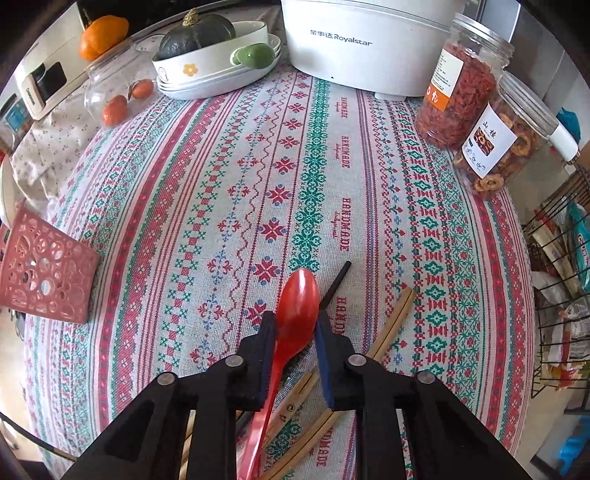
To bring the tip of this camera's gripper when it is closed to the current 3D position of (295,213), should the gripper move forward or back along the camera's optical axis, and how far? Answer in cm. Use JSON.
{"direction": "forward", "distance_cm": 2.6}

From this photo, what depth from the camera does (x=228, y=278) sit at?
14.1 centimetres

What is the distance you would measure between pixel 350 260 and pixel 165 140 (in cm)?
22.2

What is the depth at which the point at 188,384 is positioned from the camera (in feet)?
0.215

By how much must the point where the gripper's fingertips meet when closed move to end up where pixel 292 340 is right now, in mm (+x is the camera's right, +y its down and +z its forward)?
(-3, 5, -17)

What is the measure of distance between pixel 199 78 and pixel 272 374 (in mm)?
281

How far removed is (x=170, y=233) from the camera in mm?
153

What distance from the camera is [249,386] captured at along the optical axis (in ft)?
0.220

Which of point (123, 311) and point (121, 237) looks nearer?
point (123, 311)

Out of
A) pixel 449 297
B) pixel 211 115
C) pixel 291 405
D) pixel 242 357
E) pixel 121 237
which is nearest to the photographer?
pixel 242 357

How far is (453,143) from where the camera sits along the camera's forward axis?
0.546ft

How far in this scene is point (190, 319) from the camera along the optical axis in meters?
0.132

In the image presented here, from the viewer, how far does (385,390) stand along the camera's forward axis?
0.060 meters

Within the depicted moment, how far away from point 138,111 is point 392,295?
39.6 centimetres

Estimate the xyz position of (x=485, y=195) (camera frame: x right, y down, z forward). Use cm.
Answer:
(17.9, -6.1, 15.4)

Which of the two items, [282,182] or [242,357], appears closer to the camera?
[242,357]

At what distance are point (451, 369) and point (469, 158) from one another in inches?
6.74

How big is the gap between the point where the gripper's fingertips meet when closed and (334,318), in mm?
21

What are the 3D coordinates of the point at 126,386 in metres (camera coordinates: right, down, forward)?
(-0.126, 0.093, 0.113)

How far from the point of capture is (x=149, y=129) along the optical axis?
0.656ft

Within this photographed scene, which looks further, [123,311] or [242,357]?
[123,311]

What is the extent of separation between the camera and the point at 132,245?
0.150m

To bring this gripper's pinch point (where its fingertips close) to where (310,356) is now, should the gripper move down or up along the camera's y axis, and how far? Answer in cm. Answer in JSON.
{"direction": "down", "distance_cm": 1.9}

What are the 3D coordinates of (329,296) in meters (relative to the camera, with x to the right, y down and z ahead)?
(0.020, 0.022, 0.135)

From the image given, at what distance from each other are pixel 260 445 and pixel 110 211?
0.230 m

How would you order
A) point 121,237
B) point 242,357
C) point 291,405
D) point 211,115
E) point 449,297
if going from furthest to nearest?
point 211,115, point 121,237, point 449,297, point 291,405, point 242,357

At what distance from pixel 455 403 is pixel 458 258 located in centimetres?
12.6
